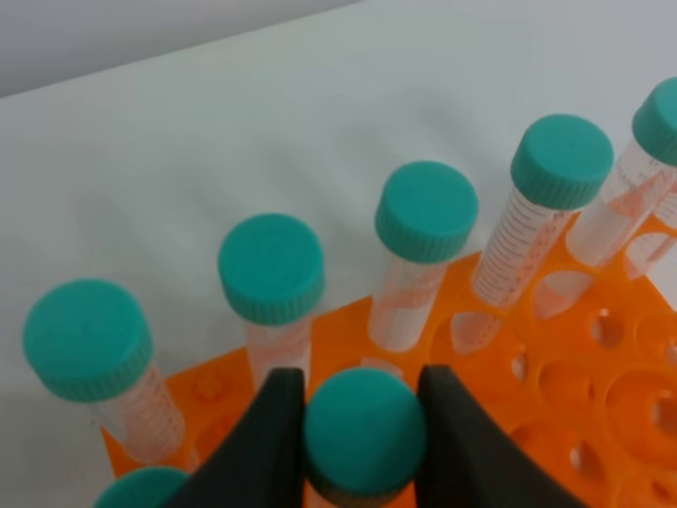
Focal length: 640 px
From the lens, the test tube @ (365, 434) is about 10.2 centimeters away.
From the lens, the spot at pixel (523, 180) is about 14.5 centimeters away.
From the lens, the spot at pixel (618, 20) is about 34.7 centimeters away.
